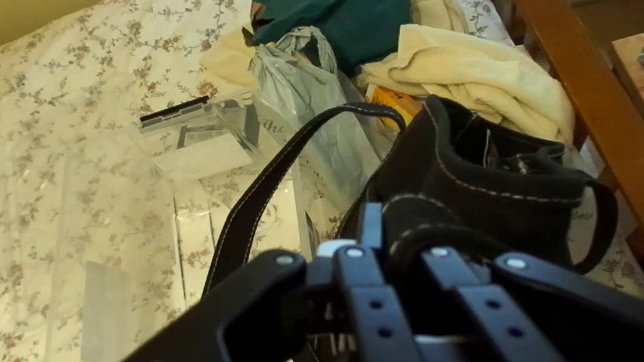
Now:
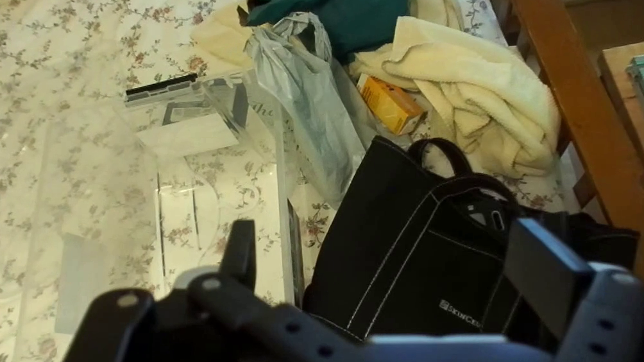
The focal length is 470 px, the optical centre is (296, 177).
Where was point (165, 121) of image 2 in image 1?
[179, 146]
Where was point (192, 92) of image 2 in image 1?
[204, 113]
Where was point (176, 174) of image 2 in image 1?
[192, 198]
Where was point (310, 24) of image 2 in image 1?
[312, 37]
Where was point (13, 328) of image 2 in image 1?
[39, 360]
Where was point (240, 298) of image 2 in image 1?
on the gripper
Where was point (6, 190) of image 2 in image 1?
[29, 224]
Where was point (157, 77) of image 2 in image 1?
[169, 104]
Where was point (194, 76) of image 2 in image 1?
[205, 98]
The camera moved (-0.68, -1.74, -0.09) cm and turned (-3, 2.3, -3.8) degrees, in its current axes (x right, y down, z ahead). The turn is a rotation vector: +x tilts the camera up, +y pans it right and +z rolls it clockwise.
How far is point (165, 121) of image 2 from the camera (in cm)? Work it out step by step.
Same point in image 1: (179, 146)
Lens distortion: small
Without the rotation = (179, 146) rotated by (3, -2.3, 3.8) degrees = (161, 112)
Disparity in y = 112 - 121 = -9 px, too small to triangulate
Depth ~ 80.3 cm
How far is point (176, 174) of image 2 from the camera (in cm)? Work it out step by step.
Same point in image 1: (192, 198)
Lens distortion: small
Without the rotation = (192, 198) rotated by (3, -2.3, 3.8) degrees = (172, 166)
Disparity in y = 166 - 174 = -8 px, too small to triangulate
Depth ~ 93.2 cm
